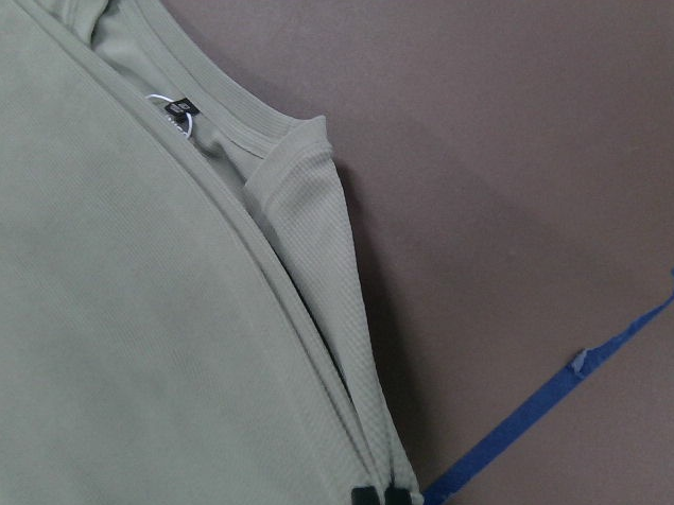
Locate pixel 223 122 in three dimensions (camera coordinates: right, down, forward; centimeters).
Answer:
(-6.3, -7.2, 27.4)

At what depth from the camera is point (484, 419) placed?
23.3 cm

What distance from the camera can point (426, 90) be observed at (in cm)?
25.6

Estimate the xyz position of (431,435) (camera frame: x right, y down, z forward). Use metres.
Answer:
(0.046, 0.089, 0.238)

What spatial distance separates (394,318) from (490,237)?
0.063 m

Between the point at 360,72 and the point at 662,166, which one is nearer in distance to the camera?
the point at 662,166

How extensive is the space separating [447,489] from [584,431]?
2.71 inches

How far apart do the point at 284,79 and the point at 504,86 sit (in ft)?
0.386

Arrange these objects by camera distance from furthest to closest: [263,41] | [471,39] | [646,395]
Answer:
1. [263,41]
2. [471,39]
3. [646,395]

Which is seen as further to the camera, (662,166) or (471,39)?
(471,39)

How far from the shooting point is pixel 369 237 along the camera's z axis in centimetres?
25.4

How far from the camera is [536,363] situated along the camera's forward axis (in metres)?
0.231

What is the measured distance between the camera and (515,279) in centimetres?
23.7

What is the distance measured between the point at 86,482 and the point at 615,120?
325 millimetres

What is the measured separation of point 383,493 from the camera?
16.1cm

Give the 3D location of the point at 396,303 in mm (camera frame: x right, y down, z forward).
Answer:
(30, 26, 248)

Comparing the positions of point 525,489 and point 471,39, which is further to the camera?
point 471,39

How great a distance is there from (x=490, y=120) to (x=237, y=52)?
5.81 inches

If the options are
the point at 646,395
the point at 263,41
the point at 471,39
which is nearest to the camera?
the point at 646,395

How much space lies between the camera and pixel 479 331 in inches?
9.37

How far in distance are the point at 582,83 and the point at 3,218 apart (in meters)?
0.323

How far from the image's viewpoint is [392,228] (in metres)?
0.252

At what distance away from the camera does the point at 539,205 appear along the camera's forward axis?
0.238 meters
